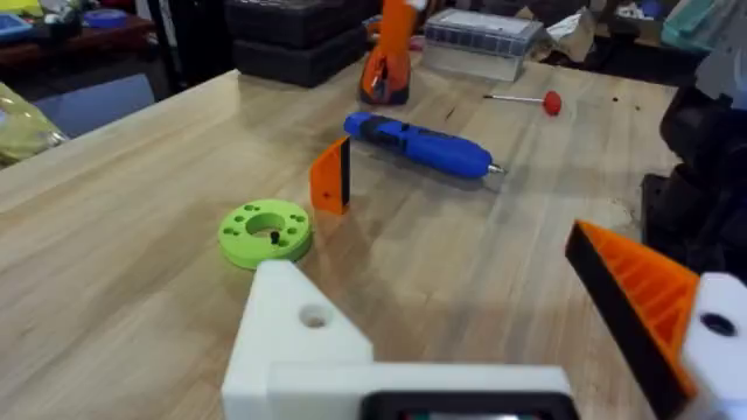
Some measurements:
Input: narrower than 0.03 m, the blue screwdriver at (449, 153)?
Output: No
